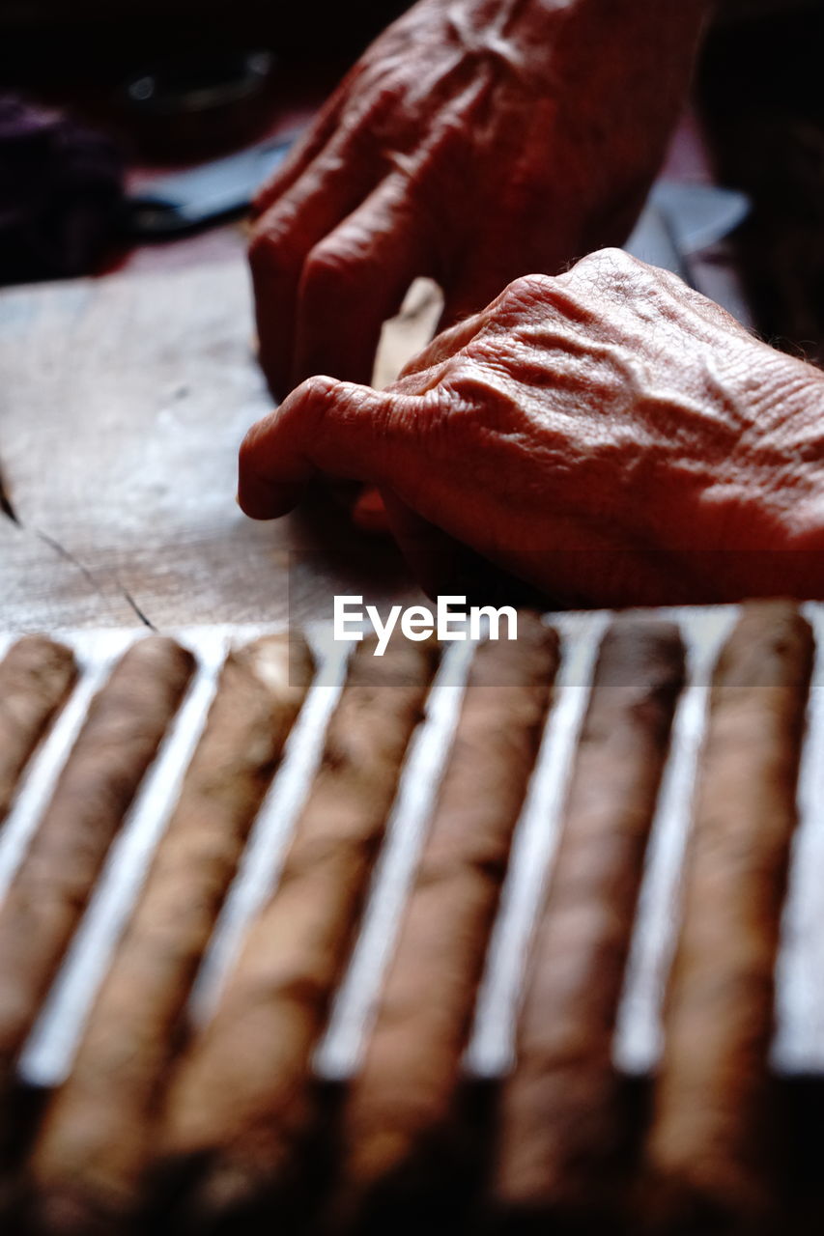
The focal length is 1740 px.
Along the camera's viewing axis, the brown rolled cigar seen at 730,934 is 0.291 metres out.
Measured in 3D, the distance from the brown rolled cigar seen at 730,934 to the surface at 759,527 is 0.106 metres.
In the depth comparison of the surface at 619,355 and the surface at 270,702, the closer one is the surface at 270,702.
The distance between the camera and the surface at 759,527 comes out to 0.366 metres.
Relative to the camera, the surface at 2,891 sits at a depth of 0.319 metres.
The surface at 2,891 and the surface at 619,355 are 0.183 metres apart.
